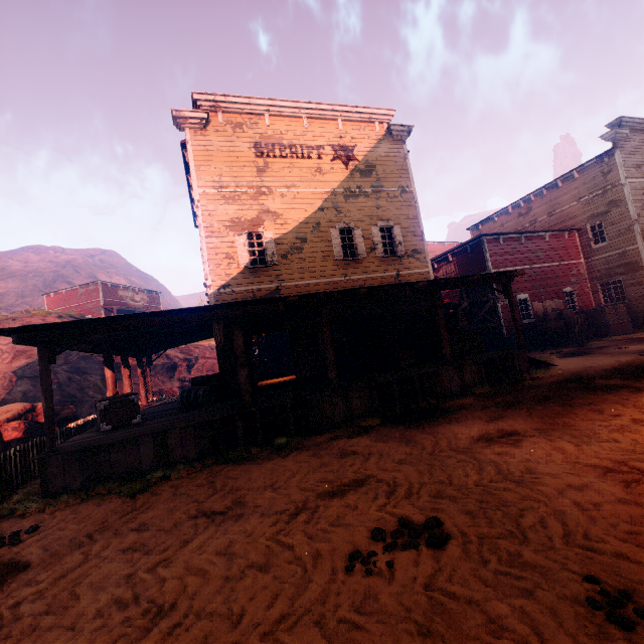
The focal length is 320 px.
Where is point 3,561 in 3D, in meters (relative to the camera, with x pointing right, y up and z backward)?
(-4.47, -3.37, -4.52)

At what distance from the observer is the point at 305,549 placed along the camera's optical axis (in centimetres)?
358

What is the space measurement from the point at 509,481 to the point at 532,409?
12.6 ft

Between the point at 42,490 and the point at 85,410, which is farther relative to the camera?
the point at 85,410

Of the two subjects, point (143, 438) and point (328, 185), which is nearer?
point (143, 438)

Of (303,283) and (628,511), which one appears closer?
(628,511)

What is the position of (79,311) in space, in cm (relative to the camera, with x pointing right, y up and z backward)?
(-2856, 125, -3800)

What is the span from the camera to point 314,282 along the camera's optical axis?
13406 mm

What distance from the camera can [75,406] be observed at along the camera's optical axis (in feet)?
61.5

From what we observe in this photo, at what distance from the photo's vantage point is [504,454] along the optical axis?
17.2 ft

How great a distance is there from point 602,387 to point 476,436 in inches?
181

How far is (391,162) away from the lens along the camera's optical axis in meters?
15.4

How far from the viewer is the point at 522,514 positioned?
356cm

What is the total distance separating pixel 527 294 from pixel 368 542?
20.4 meters

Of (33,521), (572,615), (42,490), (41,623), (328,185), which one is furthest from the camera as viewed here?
(328,185)

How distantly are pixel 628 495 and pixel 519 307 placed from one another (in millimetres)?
17999

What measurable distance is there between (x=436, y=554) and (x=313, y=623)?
4.38 ft

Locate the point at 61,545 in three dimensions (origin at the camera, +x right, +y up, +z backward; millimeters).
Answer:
(-3806, -3276, -4711)

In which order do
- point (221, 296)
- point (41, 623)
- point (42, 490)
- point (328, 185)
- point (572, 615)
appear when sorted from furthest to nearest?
point (328, 185) > point (221, 296) > point (42, 490) > point (41, 623) > point (572, 615)

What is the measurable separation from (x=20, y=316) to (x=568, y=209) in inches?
1535

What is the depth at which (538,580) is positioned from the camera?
2.64 m

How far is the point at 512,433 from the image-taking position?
6.08 metres

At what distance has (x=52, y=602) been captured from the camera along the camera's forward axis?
3479 mm
